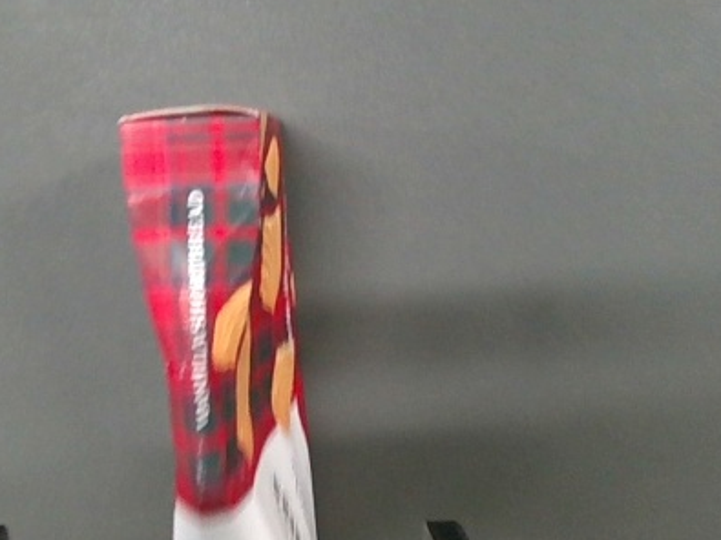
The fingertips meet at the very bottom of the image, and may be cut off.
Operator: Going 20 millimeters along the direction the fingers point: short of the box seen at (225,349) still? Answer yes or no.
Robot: Yes
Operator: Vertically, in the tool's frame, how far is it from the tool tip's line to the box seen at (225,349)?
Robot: Up by 30 millimeters
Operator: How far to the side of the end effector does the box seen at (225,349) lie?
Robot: Right by 1 millimeter
